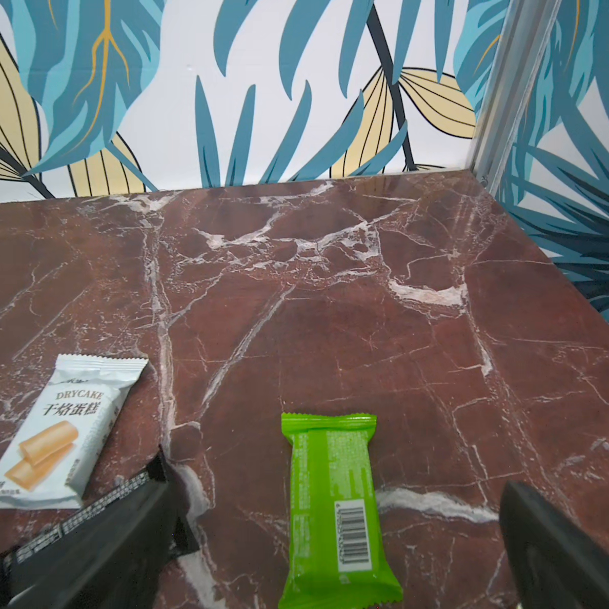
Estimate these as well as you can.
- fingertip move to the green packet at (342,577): right by 0.2 centimeters, down by 7.8 centimeters and forward by 2.2 centimeters
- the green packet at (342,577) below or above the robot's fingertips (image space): below
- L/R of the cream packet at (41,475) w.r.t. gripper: left
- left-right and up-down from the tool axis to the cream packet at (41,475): left by 14.6 centimeters and down by 6.0 centimeters
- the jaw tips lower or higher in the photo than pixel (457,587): higher
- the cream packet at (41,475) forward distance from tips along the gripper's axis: 5.4 centimeters
